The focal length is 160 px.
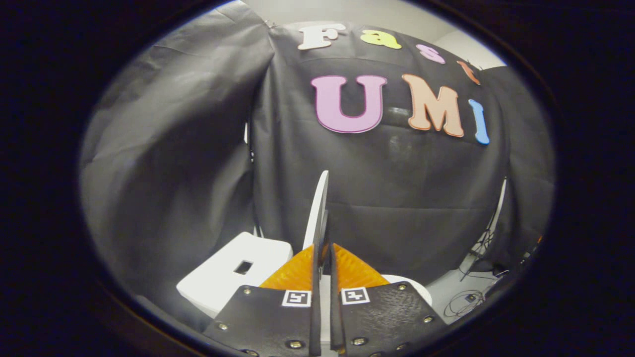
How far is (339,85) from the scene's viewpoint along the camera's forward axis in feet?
1.888

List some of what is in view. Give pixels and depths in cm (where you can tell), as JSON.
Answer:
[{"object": "booth wall", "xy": [198, 148], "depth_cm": 33.4}, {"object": "toilet lid", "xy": [317, 208]}, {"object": "tank", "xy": [233, 277]}]

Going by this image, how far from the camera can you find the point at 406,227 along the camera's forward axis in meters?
0.656

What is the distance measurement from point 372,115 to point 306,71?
15.29 inches

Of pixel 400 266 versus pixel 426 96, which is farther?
pixel 400 266

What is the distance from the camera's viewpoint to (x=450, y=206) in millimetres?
619

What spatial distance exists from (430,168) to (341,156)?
41.5cm

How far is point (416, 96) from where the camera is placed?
53.5 centimetres

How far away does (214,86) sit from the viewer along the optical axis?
12.04 inches

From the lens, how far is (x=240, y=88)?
1.390ft

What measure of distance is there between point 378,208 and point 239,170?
574mm

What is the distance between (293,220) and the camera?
0.688 metres

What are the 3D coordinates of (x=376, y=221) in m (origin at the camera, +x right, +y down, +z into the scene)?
(0.240, 0.184, 0.665)

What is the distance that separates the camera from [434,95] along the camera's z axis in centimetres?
52.6

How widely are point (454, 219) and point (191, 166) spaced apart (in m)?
1.102

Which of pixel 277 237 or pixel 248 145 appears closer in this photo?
pixel 248 145

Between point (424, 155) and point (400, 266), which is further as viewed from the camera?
point (400, 266)

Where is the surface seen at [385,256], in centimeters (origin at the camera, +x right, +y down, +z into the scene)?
(31.4, 40.4, 68.4)
